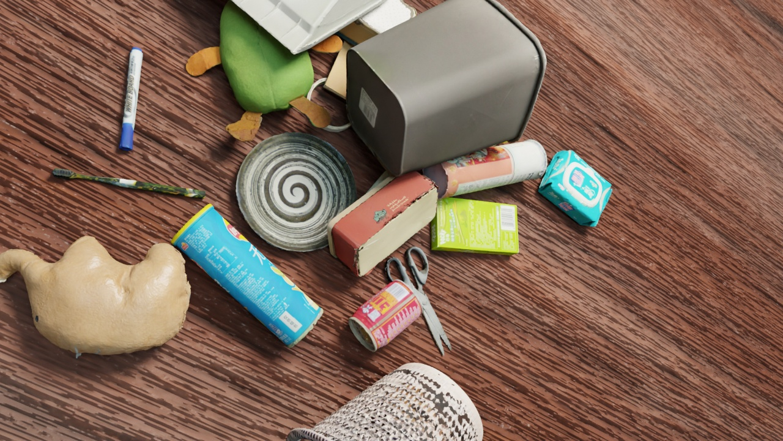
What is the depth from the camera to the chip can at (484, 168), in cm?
92.5
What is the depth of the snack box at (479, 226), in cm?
93.2
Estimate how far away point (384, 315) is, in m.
0.786
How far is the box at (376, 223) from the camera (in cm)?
82.5
